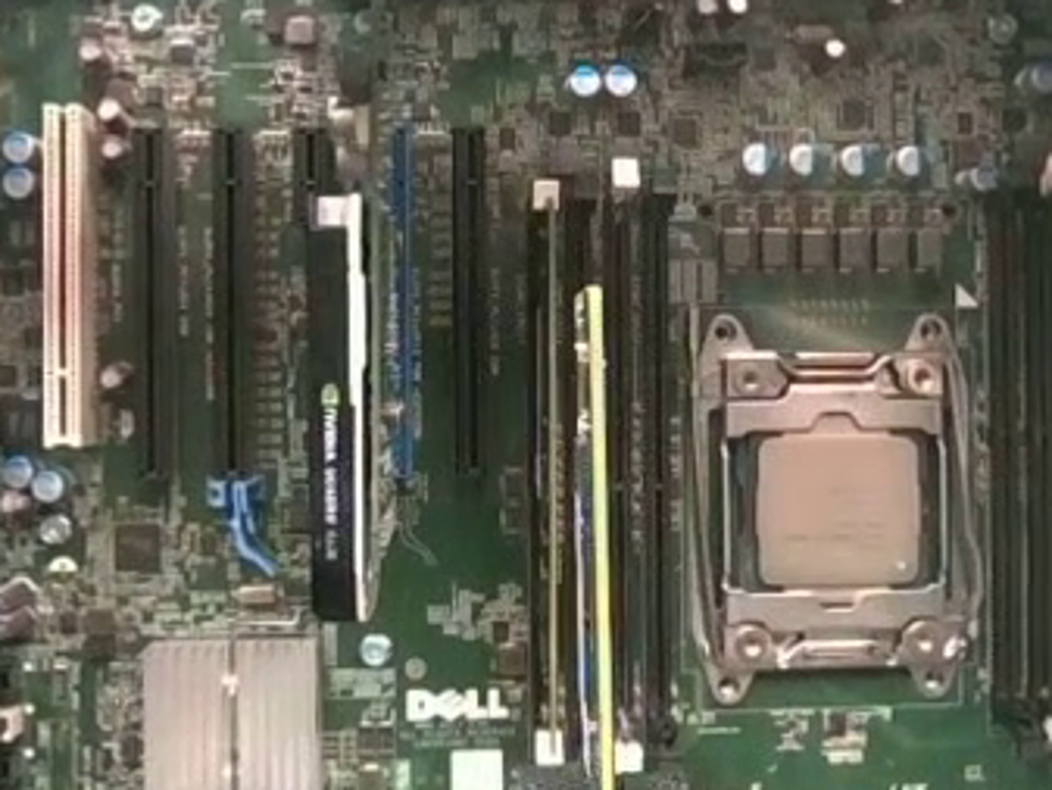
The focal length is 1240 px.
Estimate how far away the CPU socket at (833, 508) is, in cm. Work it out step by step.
Physical span: about 8.3 cm
Opposite edges: (833, 354), (833, 669)
Apparent span = 669 - 354 = 315 px
Distance = focal length * physical span / apparent span = 1240 * 8.3 / 315 = 32.7 cm
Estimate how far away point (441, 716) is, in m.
0.325
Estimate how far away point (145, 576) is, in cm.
32.1
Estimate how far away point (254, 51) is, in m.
0.324
